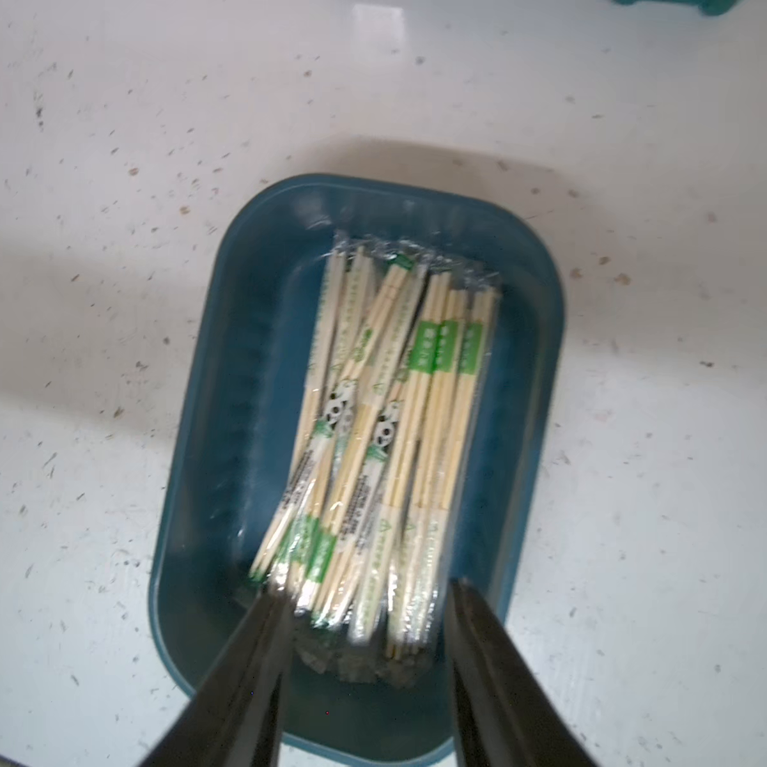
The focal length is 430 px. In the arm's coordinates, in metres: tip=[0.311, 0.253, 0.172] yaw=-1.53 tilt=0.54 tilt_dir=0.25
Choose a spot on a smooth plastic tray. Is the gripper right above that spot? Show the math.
Smooth plastic tray: at (356, 723)
Going straight down, the gripper lands at: (393, 492)
Offset right in the image: about -0.018 m
Offset up in the image: about -0.109 m
Image right, in the arm's axes = (cos(yaw), sin(yaw)) = (cos(-1.53), sin(-1.53)) = (0.041, -0.999)
Image up, in the arm's axes = (-sin(yaw), cos(yaw)) = (0.999, 0.041)
Move = offset right * image right + offset up * image up = -0.018 * (0.041, -0.999) + (-0.109) * (0.999, 0.041) = (-0.110, 0.014) m
New position = tip + move = (0.311, 0.253) + (-0.110, 0.014) = (0.201, 0.267) m
Distance to move = sqrt((-0.110)^2 + 0.014^2) = 0.111 m
Lined up (within 0.02 m)? 0.111 >= 0.02, so no
